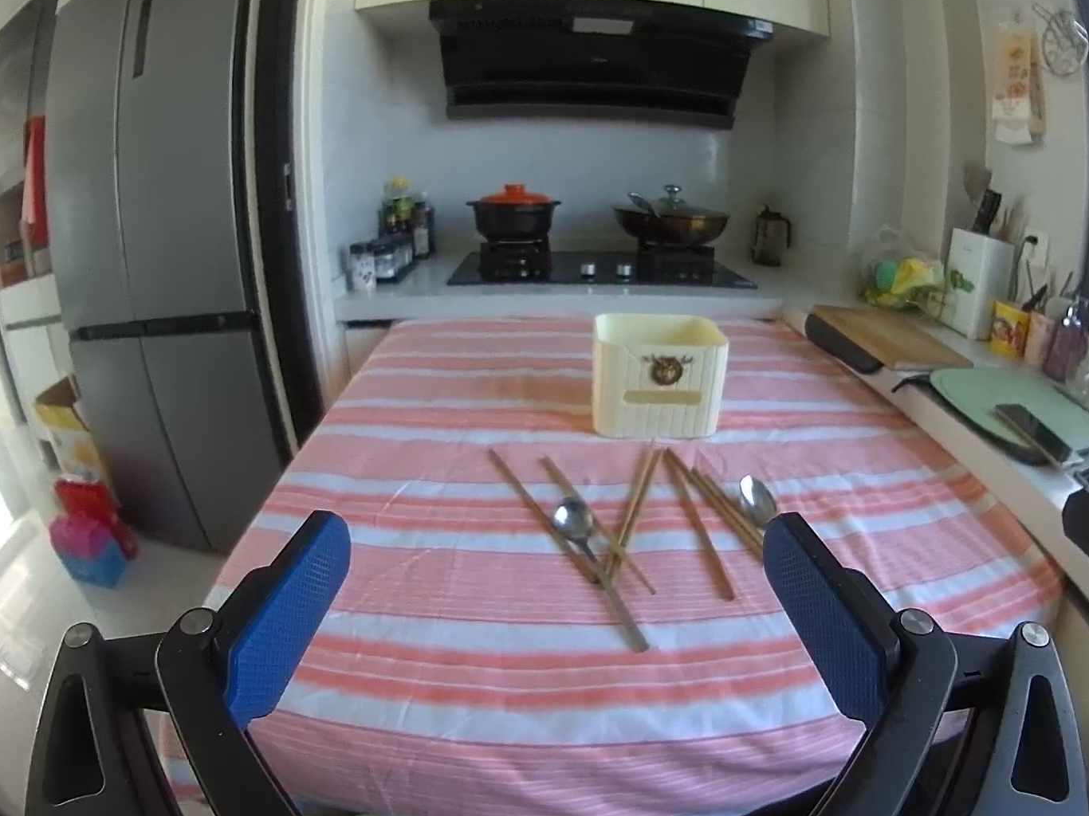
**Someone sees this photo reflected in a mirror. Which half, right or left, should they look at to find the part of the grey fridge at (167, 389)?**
right

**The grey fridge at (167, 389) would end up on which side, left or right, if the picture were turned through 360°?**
left

